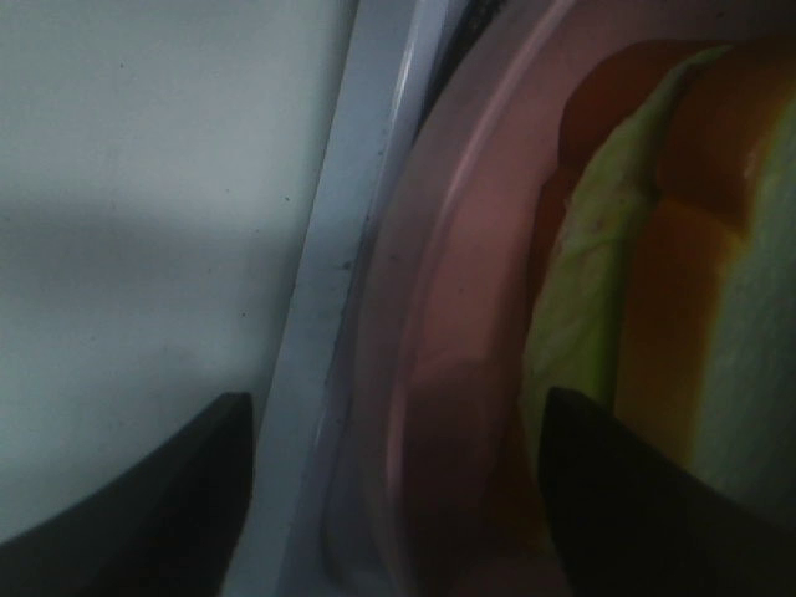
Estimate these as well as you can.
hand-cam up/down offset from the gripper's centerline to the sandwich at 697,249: 2.8 centimeters up
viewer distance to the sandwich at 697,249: 13.7 centimeters
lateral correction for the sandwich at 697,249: 6.6 centimeters to the right
